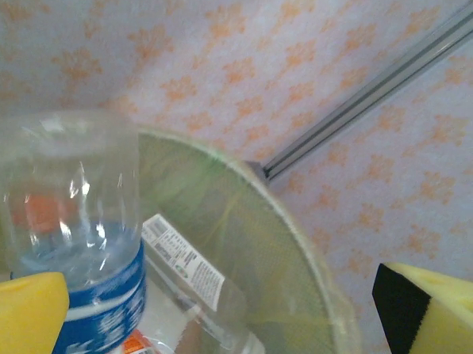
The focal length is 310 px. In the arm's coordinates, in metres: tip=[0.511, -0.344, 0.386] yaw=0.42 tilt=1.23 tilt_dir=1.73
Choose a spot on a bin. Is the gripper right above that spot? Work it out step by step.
Bin: pixel (282, 211)
Spot straight below the gripper: (111, 333)
Offset right in the picture ≈ 0.120 m
Offset up in the picture ≈ 0.103 m
Picture right, in the arm's axes = (cos(yaw), sin(yaw)) = (cos(0.42), sin(0.42)) = (0.913, 0.408)
Picture up, in the arm's axes = (-sin(yaw), cos(yaw)) = (-0.408, 0.913)
Move = offset right · picture right + offset up · picture up = 0.120 · (0.913, 0.408) + 0.103 · (-0.408, 0.913) = (0.068, 0.143) m
Target = tip + move = (0.511, -0.344) + (0.068, 0.143) = (0.579, -0.201) m
Length of the move = √(0.068² + 0.143²) = 0.158 m
Lined up (within 0.02 m)? 0.158 ≥ 0.02, so no
